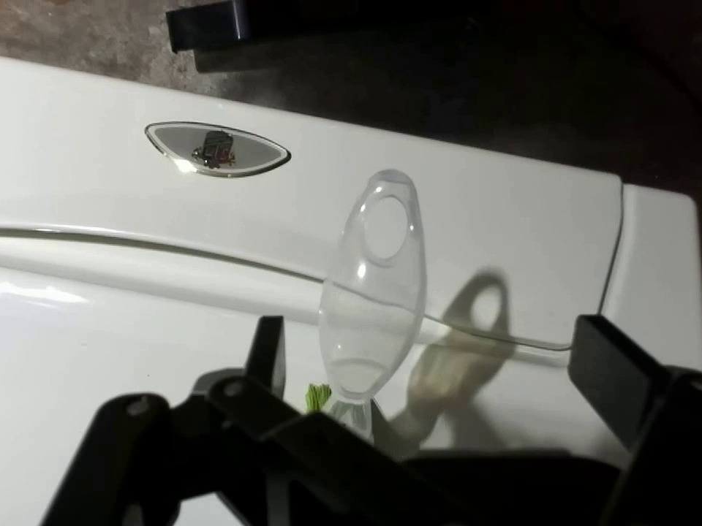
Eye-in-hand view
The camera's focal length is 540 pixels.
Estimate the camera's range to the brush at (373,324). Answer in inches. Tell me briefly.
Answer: 13 in, roughly.
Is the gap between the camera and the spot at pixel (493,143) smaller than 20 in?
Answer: no
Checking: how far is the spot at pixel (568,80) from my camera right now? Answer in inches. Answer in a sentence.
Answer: The spot at pixel (568,80) sits about 48 in away.
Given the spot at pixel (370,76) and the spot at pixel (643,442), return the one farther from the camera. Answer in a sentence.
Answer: The spot at pixel (370,76) is the more distant one.
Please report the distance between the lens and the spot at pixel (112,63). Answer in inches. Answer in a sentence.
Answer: The depth is 45 in.
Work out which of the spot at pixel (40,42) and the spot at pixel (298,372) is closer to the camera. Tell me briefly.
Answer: the spot at pixel (298,372)
